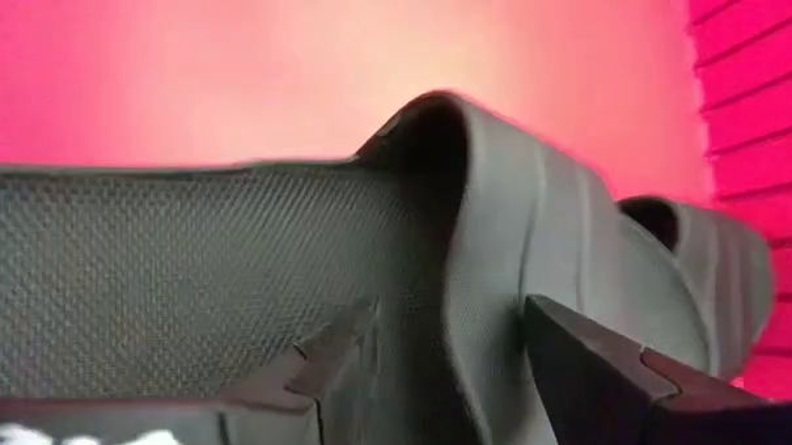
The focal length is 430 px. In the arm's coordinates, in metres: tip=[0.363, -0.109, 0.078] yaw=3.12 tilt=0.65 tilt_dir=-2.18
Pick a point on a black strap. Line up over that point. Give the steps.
Black strap: pixel (513, 249)
Spot straight below the gripper: (450, 309)
Offset right in the image ≈ 0.014 m
Offset up in the image ≈ 0.015 m
Image right, in the arm's axes = (cos(yaw), sin(yaw)) = (cos(3.12), sin(3.12)) = (-1.000, 0.022)
Image up, in the arm's axes = (-sin(yaw), cos(yaw)) = (-0.022, -1.000)
Move = offset right × image right + offset up × image up = 0.014 × (-1.000, 0.022) + 0.015 × (-0.022, -1.000) = (-0.014, -0.015) m
Goal = tip + move = (0.363, -0.109) + (-0.014, -0.015) = (0.349, -0.124) m
Distance to move = √((-0.014)² + (-0.015)²) = 0.021 m
Already lined up (within 0.02 m)? 0.021 ≥ 0.02, so no
